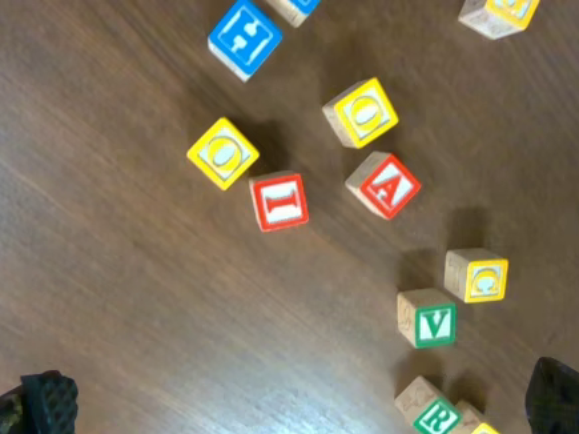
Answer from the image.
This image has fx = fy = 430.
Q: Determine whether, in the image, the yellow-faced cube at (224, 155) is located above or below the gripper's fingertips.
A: Above
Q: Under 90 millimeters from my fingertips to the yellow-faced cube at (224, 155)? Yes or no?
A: No
